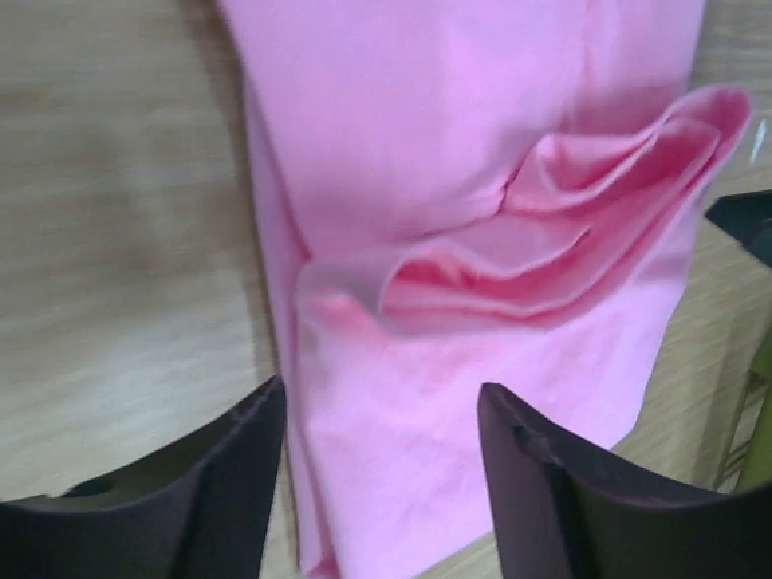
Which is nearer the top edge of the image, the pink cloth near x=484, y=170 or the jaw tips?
the pink cloth near x=484, y=170
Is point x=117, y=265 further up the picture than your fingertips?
yes
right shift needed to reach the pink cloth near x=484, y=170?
yes
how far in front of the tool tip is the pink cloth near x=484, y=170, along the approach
approximately 3.6 in
